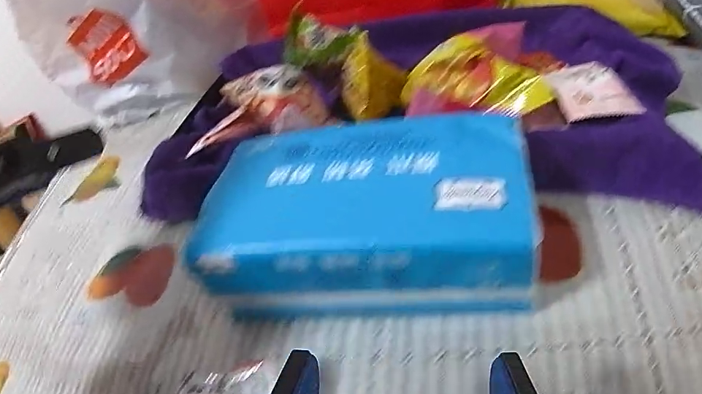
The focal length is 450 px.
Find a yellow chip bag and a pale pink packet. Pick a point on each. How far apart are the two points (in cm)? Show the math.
Yellow chip bag: at (372, 82), depth ≈ 28.5 cm
Pale pink packet: at (592, 89), depth ≈ 23.3 cm
Gap in the image plane ≈ 13.0 cm
Depth gap = 28.5 - 23.3 = 5.2 cm
Total distance = sqrt(gap in the image plane^2 + depth gap^2) = sqrt(13.0^2 + 5.2^2) = 14.0 cm
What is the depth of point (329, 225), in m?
0.178
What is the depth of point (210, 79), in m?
0.419
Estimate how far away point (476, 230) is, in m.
0.165
